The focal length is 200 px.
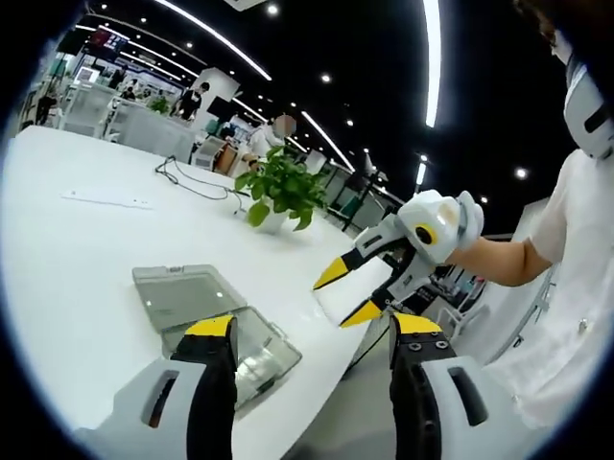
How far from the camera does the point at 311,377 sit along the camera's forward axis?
0.267 m

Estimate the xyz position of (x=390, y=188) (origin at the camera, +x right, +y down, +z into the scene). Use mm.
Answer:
(2263, -1159, 5362)

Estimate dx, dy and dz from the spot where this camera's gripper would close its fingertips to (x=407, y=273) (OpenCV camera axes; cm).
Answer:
(10.7, -0.7, 9.5)

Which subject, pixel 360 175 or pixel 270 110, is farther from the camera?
pixel 270 110

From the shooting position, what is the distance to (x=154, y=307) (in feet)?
0.614

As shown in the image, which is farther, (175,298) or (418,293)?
(418,293)

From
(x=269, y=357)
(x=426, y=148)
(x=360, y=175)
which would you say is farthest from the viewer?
(x=426, y=148)

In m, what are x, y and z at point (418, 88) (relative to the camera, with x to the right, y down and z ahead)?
(1.537, -2.010, 2.066)

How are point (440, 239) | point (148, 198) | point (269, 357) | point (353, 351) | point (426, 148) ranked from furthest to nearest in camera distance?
point (426, 148)
point (148, 198)
point (353, 351)
point (269, 357)
point (440, 239)

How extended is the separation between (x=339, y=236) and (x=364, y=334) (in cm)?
114.9

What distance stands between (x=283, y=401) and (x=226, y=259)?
33.8 centimetres

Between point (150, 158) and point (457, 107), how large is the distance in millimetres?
3260

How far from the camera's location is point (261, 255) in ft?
1.874

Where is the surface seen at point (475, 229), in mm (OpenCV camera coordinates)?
(164, 1, 153)

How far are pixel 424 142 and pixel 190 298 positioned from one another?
4181 mm

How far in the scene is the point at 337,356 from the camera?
34.5 cm

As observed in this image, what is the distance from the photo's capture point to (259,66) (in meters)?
3.119

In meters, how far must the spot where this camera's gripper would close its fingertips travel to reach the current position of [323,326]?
0.349

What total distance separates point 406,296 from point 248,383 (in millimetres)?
229

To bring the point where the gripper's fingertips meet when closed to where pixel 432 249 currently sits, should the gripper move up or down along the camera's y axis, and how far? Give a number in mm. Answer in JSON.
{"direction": "up", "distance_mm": 37}

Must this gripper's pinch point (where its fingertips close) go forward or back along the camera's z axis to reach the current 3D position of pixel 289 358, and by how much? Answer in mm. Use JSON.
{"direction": "forward", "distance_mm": 130}

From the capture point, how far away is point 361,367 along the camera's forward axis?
33.0cm

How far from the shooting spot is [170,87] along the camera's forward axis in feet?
11.319

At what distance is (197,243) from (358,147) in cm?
526.4

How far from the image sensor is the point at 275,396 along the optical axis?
0.659 feet

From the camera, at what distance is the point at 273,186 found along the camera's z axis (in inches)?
26.61

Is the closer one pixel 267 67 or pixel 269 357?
pixel 269 357
